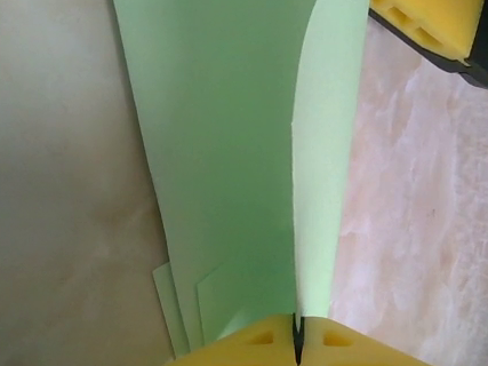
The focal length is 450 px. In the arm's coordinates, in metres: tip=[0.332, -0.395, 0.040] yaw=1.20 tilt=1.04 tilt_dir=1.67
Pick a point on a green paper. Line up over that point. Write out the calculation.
Green paper: at (161, 275)
Where the gripper would land: (222, 318)
Gap right in the image ≈ -0.017 m
Gap up in the image ≈ 0.015 m
Image right, in the arm's axes = (cos(yaw), sin(yaw)) = (cos(1.20), sin(1.20)) = (0.362, 0.932)
Image up, in the arm's axes = (-sin(yaw), cos(yaw)) = (-0.932, 0.362)
Move = gap right × image right + gap up × image up = -0.017 × (0.362, 0.932) + 0.015 × (-0.932, 0.362) = (-0.020, -0.010) m
Goal = tip + move = (0.332, -0.395) + (-0.020, -0.010) = (0.312, -0.405) m
Distance to move = √((-0.020)² + (-0.010)²) = 0.022 m
Lined up before the move (within 0.02 m)? 0.022 ≥ 0.02, so no
